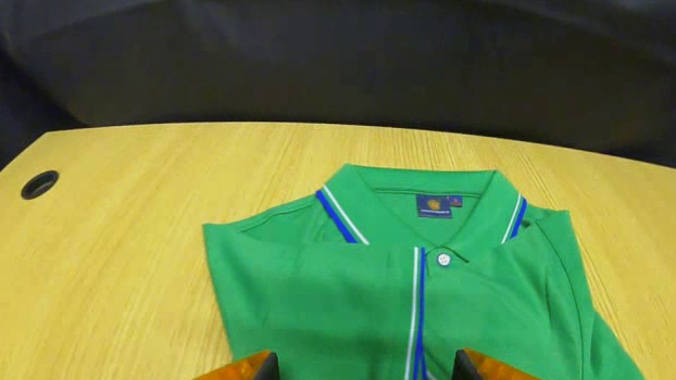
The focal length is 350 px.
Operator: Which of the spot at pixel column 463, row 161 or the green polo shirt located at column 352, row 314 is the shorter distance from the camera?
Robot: green polo shirt located at column 352, row 314
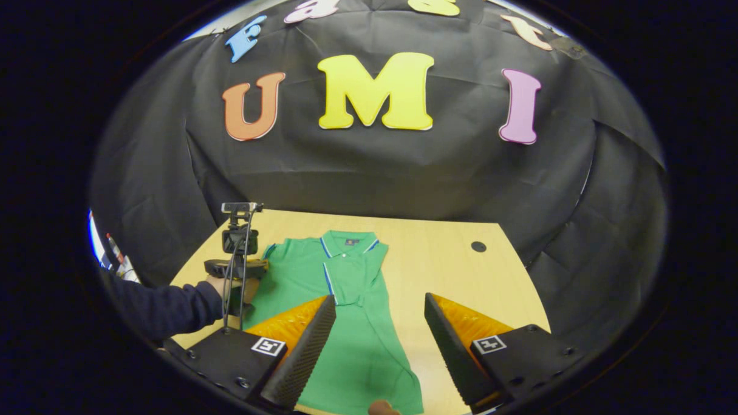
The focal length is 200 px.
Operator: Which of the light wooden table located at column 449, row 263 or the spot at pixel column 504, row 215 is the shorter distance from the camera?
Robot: light wooden table located at column 449, row 263
